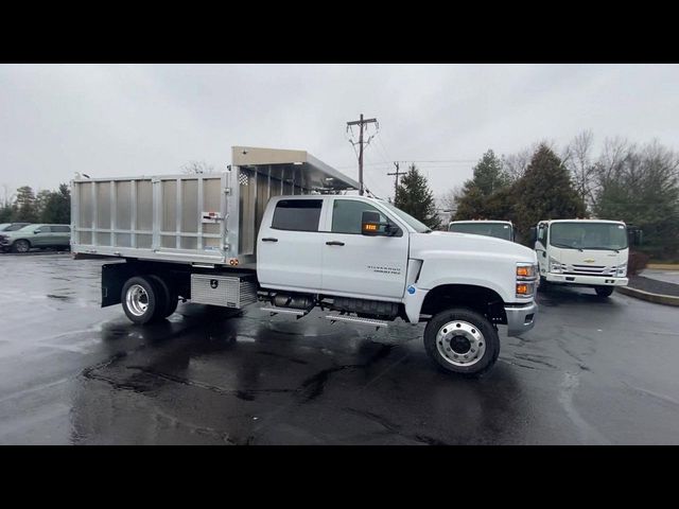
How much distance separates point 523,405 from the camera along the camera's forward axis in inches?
156

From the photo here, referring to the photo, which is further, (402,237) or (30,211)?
(30,211)

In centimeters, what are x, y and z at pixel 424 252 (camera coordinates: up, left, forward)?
(2, -115, 495)

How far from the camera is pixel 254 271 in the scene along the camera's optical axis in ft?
21.3

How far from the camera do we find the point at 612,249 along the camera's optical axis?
10070 millimetres

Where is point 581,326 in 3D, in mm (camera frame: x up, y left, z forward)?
(-1485, -5026, 7637)

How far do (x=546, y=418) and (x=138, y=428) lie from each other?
391 centimetres

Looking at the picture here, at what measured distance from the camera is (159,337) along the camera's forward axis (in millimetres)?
6164

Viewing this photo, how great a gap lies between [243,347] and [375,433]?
305 centimetres

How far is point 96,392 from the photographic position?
4.06 metres

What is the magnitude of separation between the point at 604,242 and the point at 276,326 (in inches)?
368

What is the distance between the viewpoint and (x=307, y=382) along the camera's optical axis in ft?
14.8

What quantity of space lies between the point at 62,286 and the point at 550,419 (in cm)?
1289

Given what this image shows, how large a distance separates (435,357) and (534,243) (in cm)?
969

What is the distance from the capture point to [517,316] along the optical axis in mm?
4551

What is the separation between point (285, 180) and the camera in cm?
709

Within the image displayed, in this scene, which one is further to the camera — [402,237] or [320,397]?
[402,237]

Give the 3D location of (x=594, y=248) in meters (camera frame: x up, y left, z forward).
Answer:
(0.16, -7.07, 10.20)

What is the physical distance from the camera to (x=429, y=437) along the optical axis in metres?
3.32

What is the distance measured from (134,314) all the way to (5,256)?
68.6ft

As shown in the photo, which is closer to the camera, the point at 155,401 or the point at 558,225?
the point at 155,401

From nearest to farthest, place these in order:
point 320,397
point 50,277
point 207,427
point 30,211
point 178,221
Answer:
point 207,427
point 320,397
point 178,221
point 50,277
point 30,211

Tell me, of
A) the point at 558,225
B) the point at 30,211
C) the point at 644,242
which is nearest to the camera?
the point at 558,225
